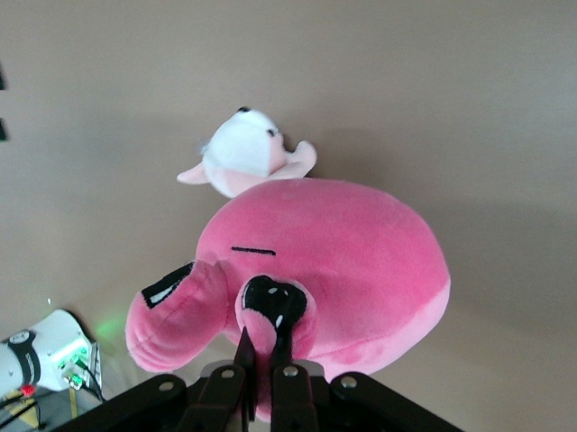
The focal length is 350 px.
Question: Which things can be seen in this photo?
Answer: There is a pink plush toy, a white and pink plush toy, a black gripper, and white equipment with lights and cables.

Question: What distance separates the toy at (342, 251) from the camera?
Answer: Along the camera's viewing axis, the toy at (342, 251) is 18.0 cm out.

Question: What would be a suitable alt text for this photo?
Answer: A black gripper holds a pink plush toy, with a white and pink plush toy behind it.

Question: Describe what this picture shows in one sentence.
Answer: A pink soft toy is held in a black gripper in front of a plain greyish-beige background, with a smaller white and pink soft toy just beyond it and white equipment with a green light at the lower left.

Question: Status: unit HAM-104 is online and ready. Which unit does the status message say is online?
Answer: HAM-104

